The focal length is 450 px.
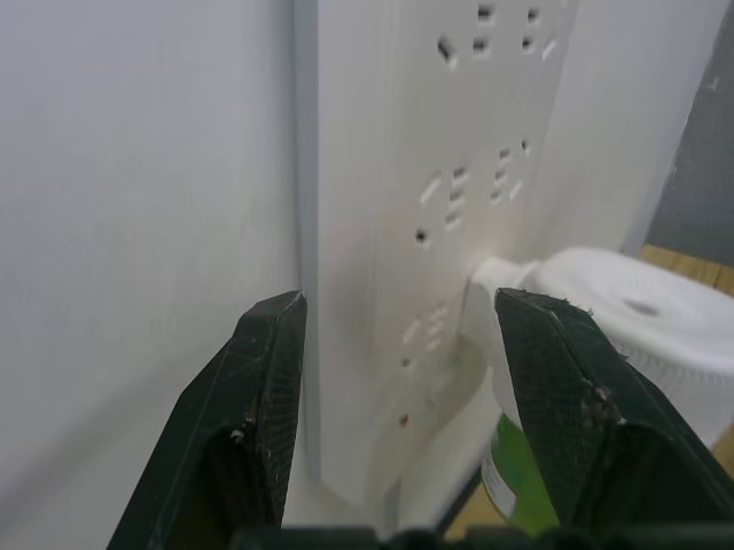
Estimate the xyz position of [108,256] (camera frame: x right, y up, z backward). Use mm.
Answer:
(-50, 4, -87)

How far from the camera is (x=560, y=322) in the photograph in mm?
76

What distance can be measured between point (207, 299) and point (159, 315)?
1.1 cm

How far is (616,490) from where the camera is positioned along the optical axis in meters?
0.062

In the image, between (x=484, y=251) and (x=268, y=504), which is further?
(x=484, y=251)

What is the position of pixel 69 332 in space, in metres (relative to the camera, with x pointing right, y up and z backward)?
(-0.058, -0.011, -0.087)

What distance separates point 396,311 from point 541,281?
0.041m

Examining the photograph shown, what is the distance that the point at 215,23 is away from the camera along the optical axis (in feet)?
0.280

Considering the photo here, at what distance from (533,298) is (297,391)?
0.048 m

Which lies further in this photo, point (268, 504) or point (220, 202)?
point (220, 202)

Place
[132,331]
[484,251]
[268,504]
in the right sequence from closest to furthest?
[268,504] < [132,331] < [484,251]

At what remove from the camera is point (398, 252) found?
120mm

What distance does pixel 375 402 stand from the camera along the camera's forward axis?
0.457 feet

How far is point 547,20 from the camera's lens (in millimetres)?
128

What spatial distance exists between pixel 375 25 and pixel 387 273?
0.059 metres

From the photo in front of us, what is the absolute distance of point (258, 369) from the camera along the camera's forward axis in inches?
2.73

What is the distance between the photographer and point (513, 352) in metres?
0.092

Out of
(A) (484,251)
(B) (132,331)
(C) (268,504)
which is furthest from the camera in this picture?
(A) (484,251)

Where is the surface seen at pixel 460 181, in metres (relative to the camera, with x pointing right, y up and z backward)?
(0.026, 0.026, -0.128)

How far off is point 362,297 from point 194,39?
6.9 cm

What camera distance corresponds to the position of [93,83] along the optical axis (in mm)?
75

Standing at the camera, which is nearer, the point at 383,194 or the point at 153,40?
the point at 153,40

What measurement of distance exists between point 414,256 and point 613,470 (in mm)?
75
